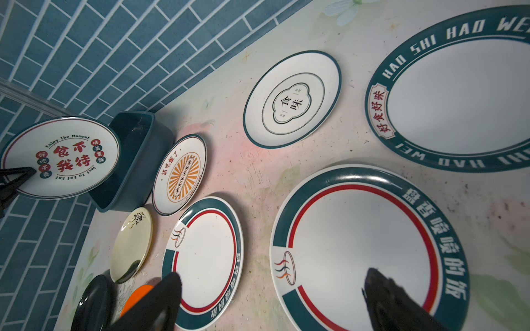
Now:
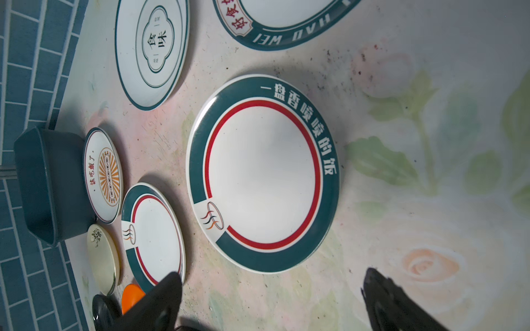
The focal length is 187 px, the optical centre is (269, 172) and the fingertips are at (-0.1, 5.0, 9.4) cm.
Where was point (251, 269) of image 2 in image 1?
out of view
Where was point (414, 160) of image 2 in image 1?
out of view
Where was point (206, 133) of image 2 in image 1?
[311, 191]
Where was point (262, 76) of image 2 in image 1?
[397, 176]
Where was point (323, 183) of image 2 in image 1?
[440, 300]
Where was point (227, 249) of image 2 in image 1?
[292, 310]
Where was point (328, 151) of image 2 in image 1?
[458, 273]
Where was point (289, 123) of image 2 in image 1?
[411, 226]
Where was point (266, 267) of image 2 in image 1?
out of view
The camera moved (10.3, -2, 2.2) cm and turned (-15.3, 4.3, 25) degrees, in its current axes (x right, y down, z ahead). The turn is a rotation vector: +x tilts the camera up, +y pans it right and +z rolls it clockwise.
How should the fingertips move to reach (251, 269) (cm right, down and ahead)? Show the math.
Match in image 1: out of view, so can't triangulate
Estimated depth ≈ 19.4 cm
Right of the camera ≈ -1.9 cm
Down from the camera ≈ 9.4 cm
Offset = (right, down, depth) - fingertips = (-1.9, 9.4, 19.4) - (-0.1, 5.0, 9.4) = (-1.8, 4.4, 10.0) cm
Would the fingertips close on that exact spot? no
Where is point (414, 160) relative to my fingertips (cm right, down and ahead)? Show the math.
Match in image 1: out of view, so can't triangulate
Estimated depth ≈ 13.3 cm
Right of the camera = (x - centre x) * depth / focal length = (414 - 269) * 13.3 / 187 = 10.3 cm
Down from the camera = (y - centre y) * depth / focal length = (160 - 172) * 13.3 / 187 = -0.9 cm
Offset = (right, down, depth) - fingertips = (10.3, -0.9, 13.3) - (-0.1, 5.0, 9.4) = (10.4, -5.9, 3.9) cm
Would the fingertips close on that exact spot? no
